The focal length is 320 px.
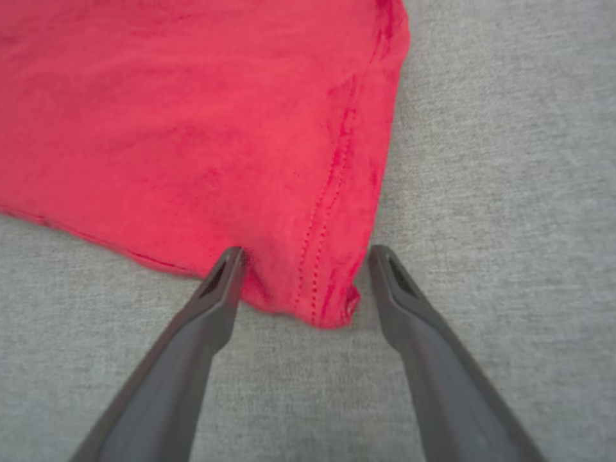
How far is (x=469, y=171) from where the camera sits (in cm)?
10.5

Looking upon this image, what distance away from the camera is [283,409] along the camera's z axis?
0.313 ft

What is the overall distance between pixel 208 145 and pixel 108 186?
4.8cm

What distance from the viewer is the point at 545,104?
108mm

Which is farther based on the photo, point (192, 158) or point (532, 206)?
point (192, 158)

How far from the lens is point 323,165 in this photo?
10.9cm

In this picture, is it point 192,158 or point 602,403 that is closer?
point 602,403

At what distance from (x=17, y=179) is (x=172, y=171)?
86 millimetres

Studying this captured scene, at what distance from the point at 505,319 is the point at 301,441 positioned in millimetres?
68

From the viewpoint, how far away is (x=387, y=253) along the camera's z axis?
0.318ft

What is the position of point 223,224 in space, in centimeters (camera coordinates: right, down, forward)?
(-3.0, -0.2, 11.2)

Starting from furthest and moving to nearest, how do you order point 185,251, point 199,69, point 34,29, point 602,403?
point 34,29
point 199,69
point 185,251
point 602,403

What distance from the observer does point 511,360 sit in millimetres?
87

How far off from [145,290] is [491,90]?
0.146 meters

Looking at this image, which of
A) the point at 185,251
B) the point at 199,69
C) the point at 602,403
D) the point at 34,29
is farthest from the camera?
the point at 34,29

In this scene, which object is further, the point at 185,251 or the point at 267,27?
the point at 267,27

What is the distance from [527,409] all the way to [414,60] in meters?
0.123

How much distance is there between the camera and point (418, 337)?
72 millimetres

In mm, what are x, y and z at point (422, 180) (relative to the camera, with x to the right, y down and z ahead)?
(38, -17, 107)

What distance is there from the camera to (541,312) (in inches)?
3.51

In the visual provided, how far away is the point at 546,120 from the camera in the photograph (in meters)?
0.106

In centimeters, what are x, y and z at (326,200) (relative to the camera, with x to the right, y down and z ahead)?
(0.6, -1.0, 10.4)

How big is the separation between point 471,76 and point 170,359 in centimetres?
13.4
